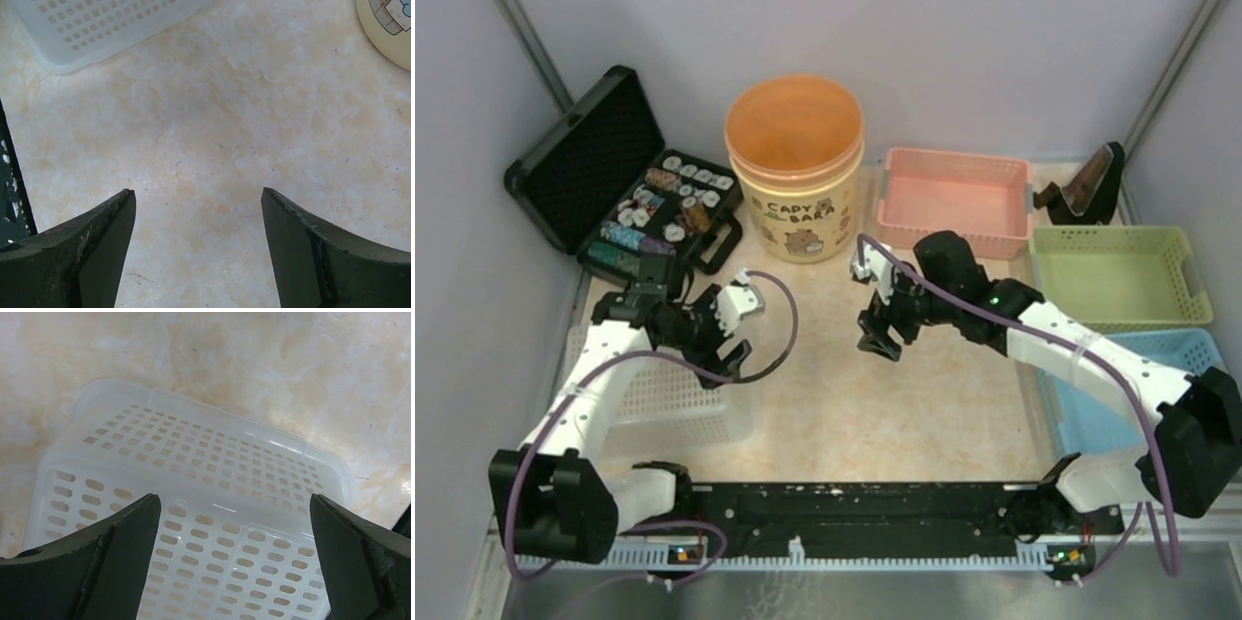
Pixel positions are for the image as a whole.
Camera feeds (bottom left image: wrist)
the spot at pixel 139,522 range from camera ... 0.120 metres
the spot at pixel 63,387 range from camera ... 0.248 metres
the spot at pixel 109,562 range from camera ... 0.093 metres
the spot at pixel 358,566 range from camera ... 0.085 metres
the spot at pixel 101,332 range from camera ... 0.234 metres
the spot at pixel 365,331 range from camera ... 0.213 metres
